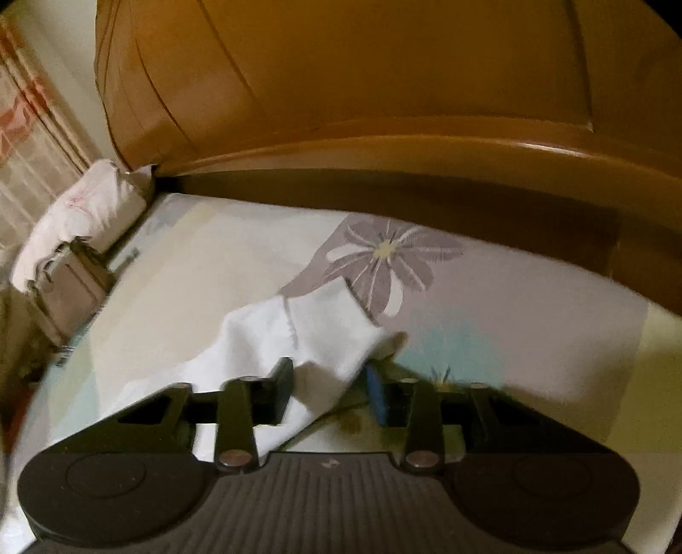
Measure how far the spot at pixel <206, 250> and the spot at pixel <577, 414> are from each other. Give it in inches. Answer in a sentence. A string stretched from the spot at pixel <206, 250> to the spot at pixel <577, 414> would measure 14.5 in.
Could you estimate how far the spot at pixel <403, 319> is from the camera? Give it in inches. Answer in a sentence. The z-distance from the camera to the spot at pixel <403, 319> is 6.4 in.
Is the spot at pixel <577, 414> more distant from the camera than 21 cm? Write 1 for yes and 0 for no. 0
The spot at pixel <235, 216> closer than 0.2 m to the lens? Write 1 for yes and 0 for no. 0
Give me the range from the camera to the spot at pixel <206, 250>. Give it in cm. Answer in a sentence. Measured from the camera, the spot at pixel <206, 250> is 35.1 cm away.
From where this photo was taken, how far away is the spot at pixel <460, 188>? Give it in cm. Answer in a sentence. The spot at pixel <460, 188> sits 15.8 cm from the camera.
